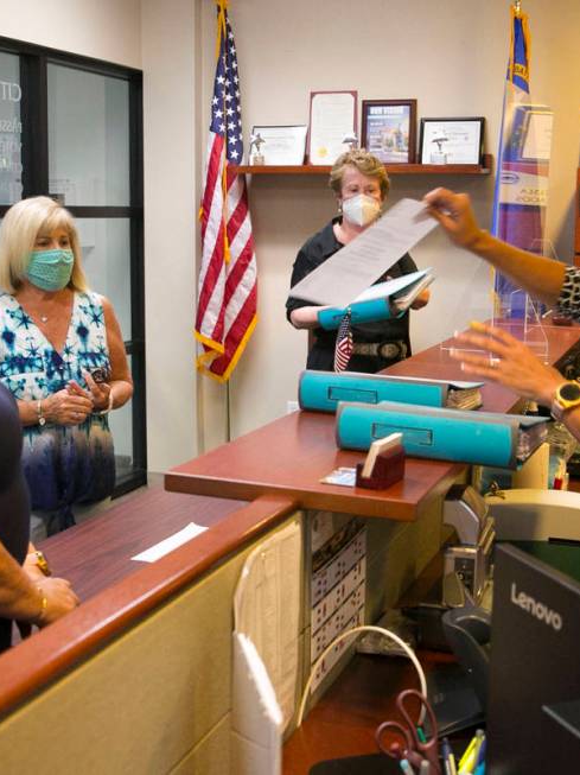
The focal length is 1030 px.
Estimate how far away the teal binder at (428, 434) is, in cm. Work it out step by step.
Edge pixels: (335, 424), (542, 445)
Actual size ~ 34.3 cm
Apparent size = sqrt((542 - 335)**2 + (445 - 424)**2) = 208 px
Distance = focal length * actual size / apparent size = 1030 * 34.3 / 208 = 169.9 cm
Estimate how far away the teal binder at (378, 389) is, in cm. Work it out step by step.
Edge pixels: (298, 390), (477, 397)
Actual size ~ 35.8 cm
Apparent size = sqrt((477 - 298)**2 + (397 - 390)**2) = 179 px
Distance = focal length * actual size / apparent size = 1030 * 35.8 / 179 = 206.0 cm
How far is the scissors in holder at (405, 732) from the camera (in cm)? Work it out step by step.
Edge pixels: (409, 688), (409, 774)
Actual size ~ 10.3 cm
Apparent size = 774 - 688 = 86 px
Distance = focal length * actual size / apparent size = 1030 * 10.3 / 86 = 123.4 cm
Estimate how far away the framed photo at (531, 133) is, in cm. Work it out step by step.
Edge pixels: (527, 103), (527, 161)
Actual size ~ 26.4 cm
Apparent size = 161 - 103 = 58 px
Distance = focal length * actual size / apparent size = 1030 * 26.4 / 58 = 468.8 cm
